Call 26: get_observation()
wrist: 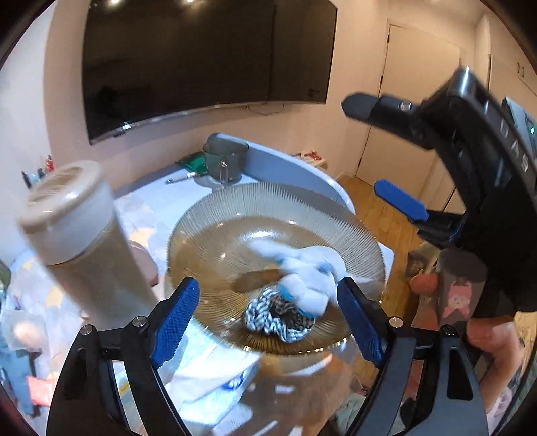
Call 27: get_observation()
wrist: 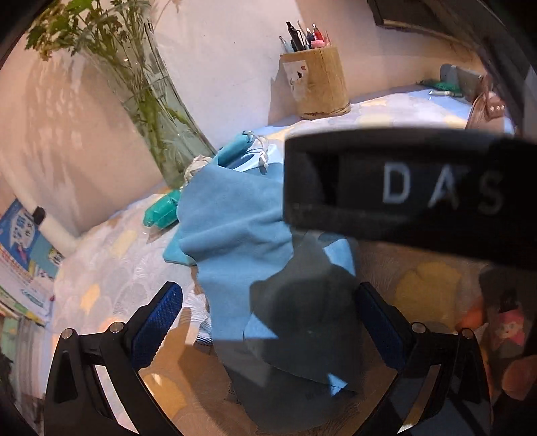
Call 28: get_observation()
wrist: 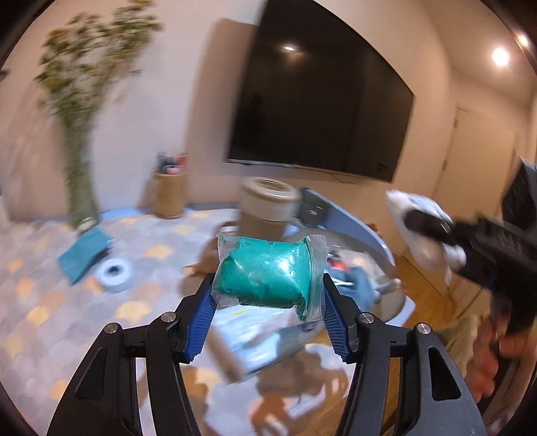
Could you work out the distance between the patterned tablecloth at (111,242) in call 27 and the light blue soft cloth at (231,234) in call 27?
0.259m

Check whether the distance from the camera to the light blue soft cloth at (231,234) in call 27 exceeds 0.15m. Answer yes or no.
no

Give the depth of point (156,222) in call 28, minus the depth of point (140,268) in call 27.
0.256m

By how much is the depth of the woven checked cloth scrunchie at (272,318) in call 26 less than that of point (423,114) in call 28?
0.781m

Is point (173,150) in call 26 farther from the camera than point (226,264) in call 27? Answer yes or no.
yes

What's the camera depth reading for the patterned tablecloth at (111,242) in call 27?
0.246m

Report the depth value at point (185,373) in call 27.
0.103m

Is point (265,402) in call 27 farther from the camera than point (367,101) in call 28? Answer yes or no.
no

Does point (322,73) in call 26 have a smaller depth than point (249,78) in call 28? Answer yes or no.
no

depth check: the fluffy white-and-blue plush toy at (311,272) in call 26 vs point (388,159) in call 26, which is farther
point (388,159) in call 26

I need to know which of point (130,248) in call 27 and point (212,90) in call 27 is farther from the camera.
point (212,90) in call 27

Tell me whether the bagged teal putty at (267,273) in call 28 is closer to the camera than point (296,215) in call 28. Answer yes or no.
yes

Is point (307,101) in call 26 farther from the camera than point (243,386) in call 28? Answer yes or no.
yes

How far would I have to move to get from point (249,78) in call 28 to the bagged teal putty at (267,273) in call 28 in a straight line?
0.465m

